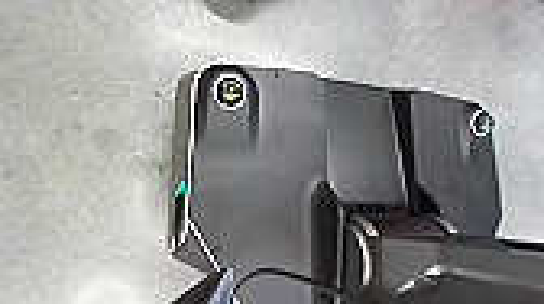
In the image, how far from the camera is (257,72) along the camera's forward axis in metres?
0.490

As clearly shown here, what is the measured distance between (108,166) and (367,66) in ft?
2.555

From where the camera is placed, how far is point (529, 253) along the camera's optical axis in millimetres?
284

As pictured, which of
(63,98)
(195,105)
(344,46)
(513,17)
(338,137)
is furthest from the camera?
(513,17)

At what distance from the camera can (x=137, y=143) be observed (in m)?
0.697

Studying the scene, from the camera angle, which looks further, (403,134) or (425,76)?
(425,76)

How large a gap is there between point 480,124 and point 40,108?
95.4 centimetres

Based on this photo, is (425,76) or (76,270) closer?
(76,270)

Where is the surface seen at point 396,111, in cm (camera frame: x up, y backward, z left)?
(8.5, -61.7, -26.2)

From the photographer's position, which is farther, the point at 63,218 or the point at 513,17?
the point at 513,17

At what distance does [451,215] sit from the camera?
1.913ft

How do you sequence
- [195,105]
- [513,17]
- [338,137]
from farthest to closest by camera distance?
[513,17]
[338,137]
[195,105]

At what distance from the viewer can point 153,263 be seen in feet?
2.324

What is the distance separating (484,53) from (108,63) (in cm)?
124.7

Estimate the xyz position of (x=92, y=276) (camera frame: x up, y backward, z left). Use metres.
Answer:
(-0.287, -0.673, 0.412)

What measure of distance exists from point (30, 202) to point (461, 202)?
0.912 m

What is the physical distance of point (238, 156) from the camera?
463mm

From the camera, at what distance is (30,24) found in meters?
0.637

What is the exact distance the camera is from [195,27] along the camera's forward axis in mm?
739

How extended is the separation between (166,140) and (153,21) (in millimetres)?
291

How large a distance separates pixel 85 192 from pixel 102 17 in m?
0.405

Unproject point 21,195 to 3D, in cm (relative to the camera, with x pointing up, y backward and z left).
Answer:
(-9.4, -63.3, 54.2)

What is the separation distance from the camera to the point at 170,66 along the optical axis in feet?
2.358
